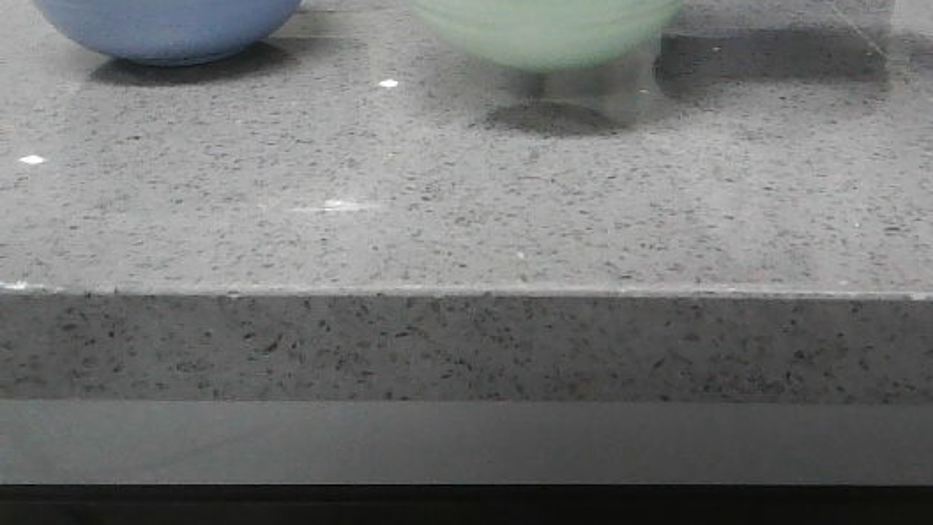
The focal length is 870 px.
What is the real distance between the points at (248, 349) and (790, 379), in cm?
15.8
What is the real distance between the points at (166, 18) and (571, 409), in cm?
23.6
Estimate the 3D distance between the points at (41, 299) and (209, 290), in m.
0.047
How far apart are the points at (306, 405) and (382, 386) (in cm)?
4.4
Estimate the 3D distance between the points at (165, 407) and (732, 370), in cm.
18.2
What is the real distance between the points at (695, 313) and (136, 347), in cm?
16.0
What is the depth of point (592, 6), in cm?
30.9
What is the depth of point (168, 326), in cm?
24.8
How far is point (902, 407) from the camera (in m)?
0.284
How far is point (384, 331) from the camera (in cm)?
24.8
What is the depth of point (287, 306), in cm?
24.5
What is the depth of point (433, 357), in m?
0.252
